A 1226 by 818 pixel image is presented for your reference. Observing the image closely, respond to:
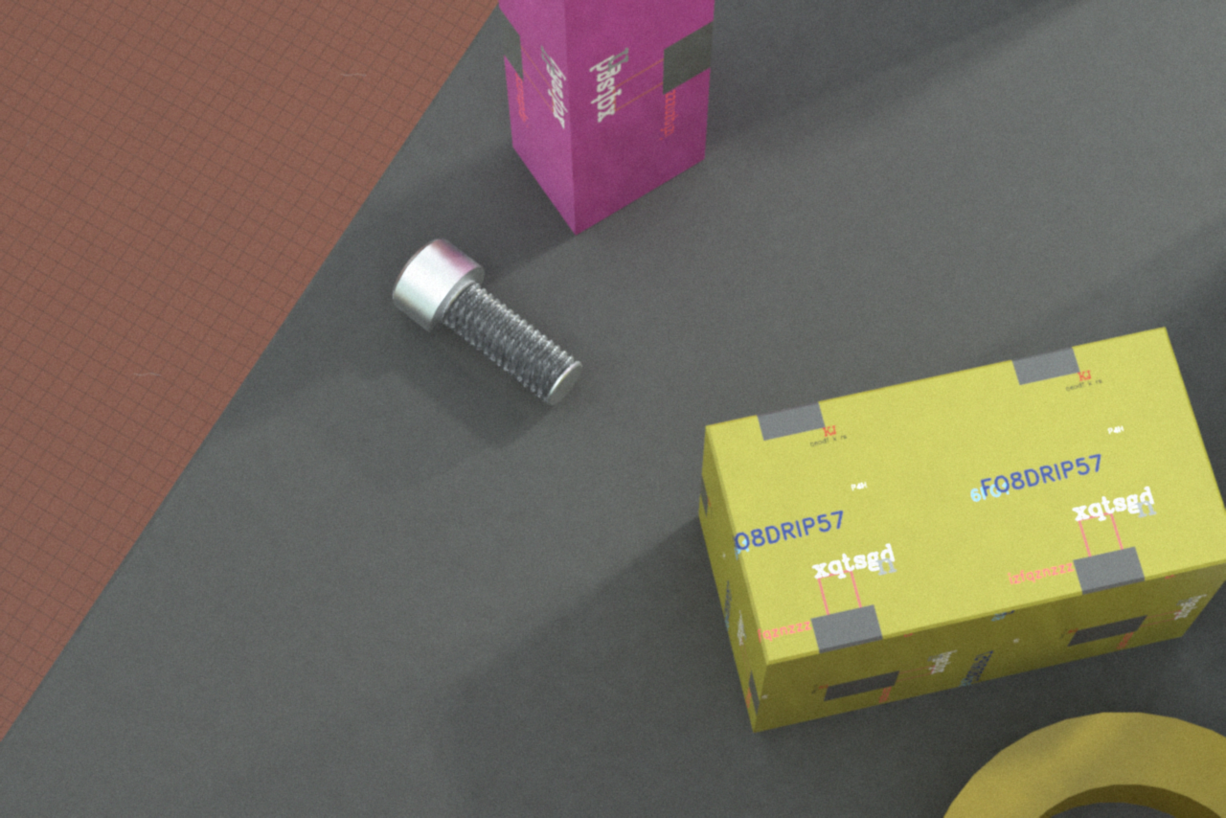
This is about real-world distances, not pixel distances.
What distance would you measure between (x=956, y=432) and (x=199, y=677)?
226 mm

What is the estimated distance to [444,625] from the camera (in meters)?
0.722

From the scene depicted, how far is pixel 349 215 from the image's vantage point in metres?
1.506

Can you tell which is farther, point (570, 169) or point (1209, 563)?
point (570, 169)

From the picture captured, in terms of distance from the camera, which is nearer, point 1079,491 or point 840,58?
point 1079,491

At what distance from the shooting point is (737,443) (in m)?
0.660

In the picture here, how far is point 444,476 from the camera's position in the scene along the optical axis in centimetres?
73.8

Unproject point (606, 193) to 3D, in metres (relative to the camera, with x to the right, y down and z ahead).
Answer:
(-0.002, -0.064, 0.750)

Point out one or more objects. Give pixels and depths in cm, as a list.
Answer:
- box (961,528): 65.1 cm

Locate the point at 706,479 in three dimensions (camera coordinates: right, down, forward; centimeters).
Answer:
(2.6, 1.9, 68.9)

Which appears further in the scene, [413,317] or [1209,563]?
[413,317]

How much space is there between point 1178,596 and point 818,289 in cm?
15.1

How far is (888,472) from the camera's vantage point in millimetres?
657

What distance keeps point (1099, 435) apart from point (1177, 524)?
0.101 ft

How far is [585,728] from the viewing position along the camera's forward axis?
711 millimetres

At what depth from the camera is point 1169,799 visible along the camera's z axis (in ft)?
2.255

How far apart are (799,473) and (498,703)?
119 mm

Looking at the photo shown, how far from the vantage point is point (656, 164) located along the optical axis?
29.67 inches
